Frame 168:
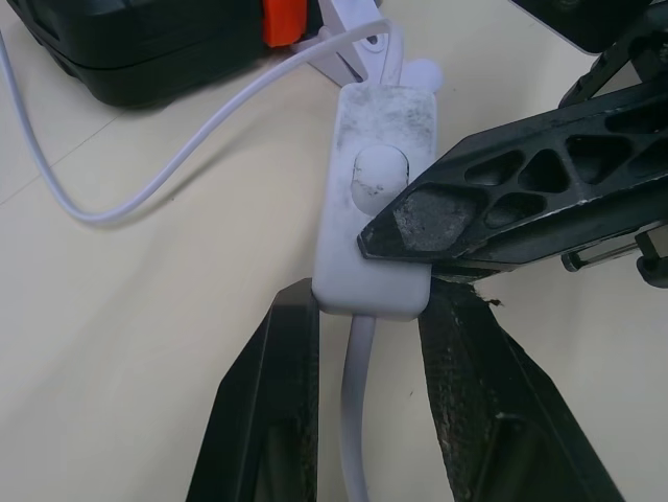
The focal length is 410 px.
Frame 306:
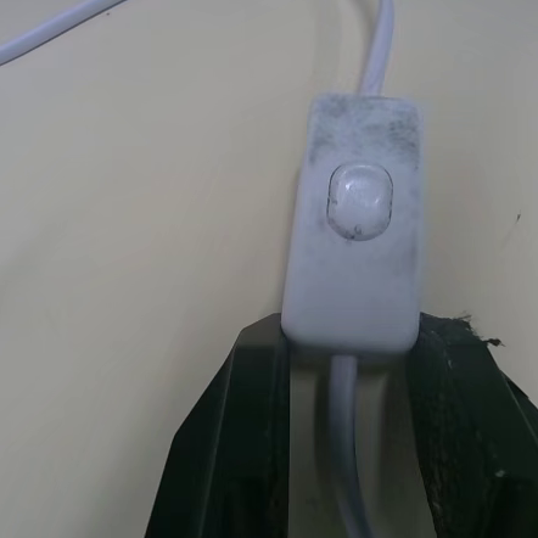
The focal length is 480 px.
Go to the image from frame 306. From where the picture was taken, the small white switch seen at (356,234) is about 8.5 cm away.
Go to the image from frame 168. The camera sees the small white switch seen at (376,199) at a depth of 8.6 cm.
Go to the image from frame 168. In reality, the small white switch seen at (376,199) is 1.5 cm wide.
